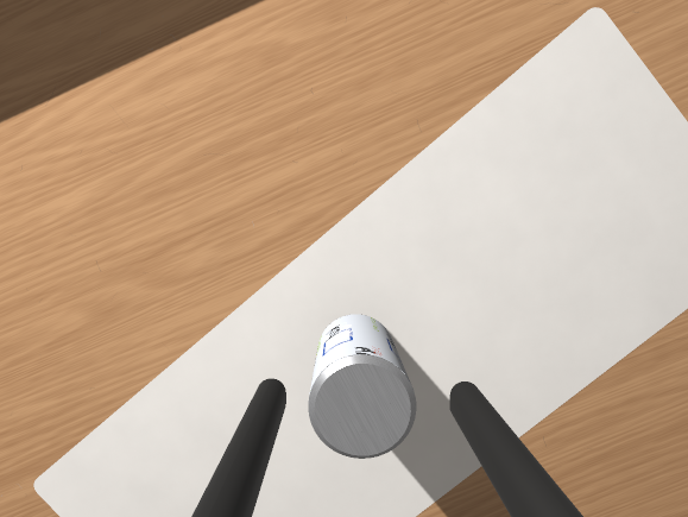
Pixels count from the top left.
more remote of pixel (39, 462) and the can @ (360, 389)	Pixel (39, 462).
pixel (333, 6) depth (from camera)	363mm.
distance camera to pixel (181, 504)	401mm.
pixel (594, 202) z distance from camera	379mm.
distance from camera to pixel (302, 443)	397mm.
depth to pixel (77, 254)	380mm.
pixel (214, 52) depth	366mm.
